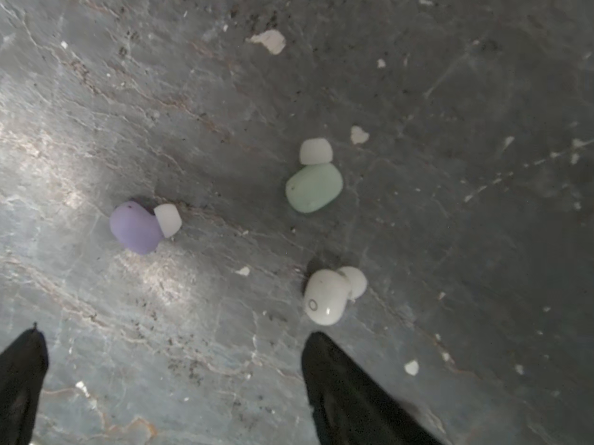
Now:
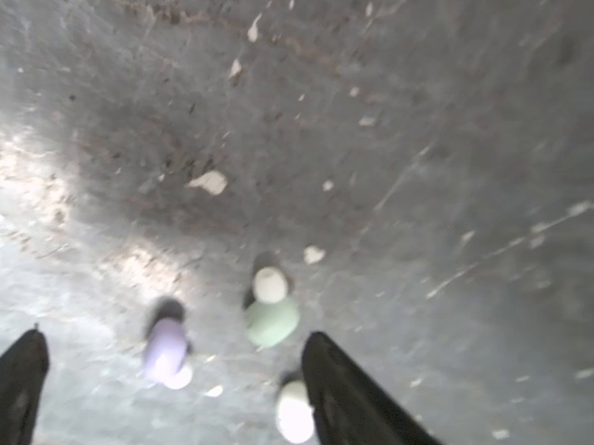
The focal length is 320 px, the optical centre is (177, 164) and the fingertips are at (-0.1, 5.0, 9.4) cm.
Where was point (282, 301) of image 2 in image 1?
[329, 163]
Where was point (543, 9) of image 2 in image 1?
out of view
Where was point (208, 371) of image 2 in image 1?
[241, 246]
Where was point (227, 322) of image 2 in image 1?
[267, 194]
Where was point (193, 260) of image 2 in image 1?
[243, 121]
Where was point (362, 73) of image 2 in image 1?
out of view
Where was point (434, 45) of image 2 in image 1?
out of view
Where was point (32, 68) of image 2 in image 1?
out of view
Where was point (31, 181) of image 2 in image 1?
[102, 10]
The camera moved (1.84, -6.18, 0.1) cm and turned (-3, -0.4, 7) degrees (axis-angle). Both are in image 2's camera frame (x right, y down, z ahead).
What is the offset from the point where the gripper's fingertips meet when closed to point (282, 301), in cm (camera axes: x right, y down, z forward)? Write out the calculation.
Match in image 1: (329, 163)
Lens distortion: small
Corrected for the turn = (329, 163) rotated by (3, 0.4, -7) degrees = (330, 127)
Parallax in y = 127 - 301 = -174 px
Pixels from centre = 127 - 164 = -37 px
Depth = (focal length × move down - pixels from centre × move ahead) / parallax = (320 × (-6.18) - (-37) × 0.1) / (-174) = (-1977.6 - (-3.7)) / (-174) = -1973.9 / (-174) = 11.3 cm
Right of the camera ≈ 3.8 cm
Down from the camera ≈ 4.6 cm
From the fingertips = (right, down, depth) - fingertips = (3.8, 4.6, 11.3) - (-0.1, 5.0, 9.4) = (3.9, -0.4, 1.9) cm
Would closing now pinch that exact spot? no
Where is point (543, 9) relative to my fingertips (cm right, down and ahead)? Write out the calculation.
Match in image 1: out of view, so can't triangulate
Estimated depth ≈ 11.3 cm
Right of the camera ≈ 12.9 cm
Down from the camera ≈ -5.1 cm
From the fingertips = (right, down, depth) - fingertips = (12.9, -5.1, 11.3) - (-0.1, 5.0, 9.4) = (13.0, -10.1, 1.9) cm
Would closing now pinch that exact spot? no
